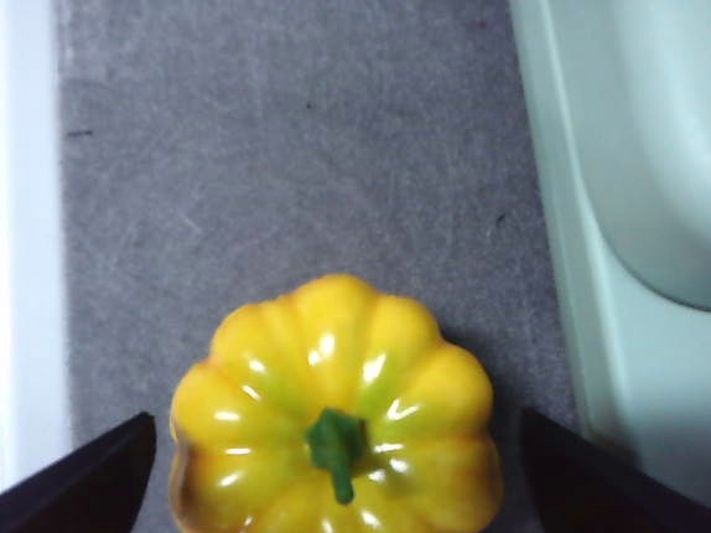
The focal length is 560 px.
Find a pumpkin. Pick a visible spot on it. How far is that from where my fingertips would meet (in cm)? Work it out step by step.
Where the fingertips would meet: pixel (341, 429), depth: about 12.3 cm
Pumpkin: pixel (337, 441), depth: about 11.3 cm
Forward = object depth - fingertip depth = 11.3 - 12.3 = -1.0 cm
Right of the fingertips: about -0.1 cm
Down from the fingertips: about 0.0 cm
Straight-line distance = sqrt(forward^2 + right^2 + down^2) = sqrt((-1.0)^2 + (-0.1)^2 + 0.0^2) = 1.0 cm
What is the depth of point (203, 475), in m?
0.118
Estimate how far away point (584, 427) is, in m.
0.132
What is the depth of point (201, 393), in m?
0.124
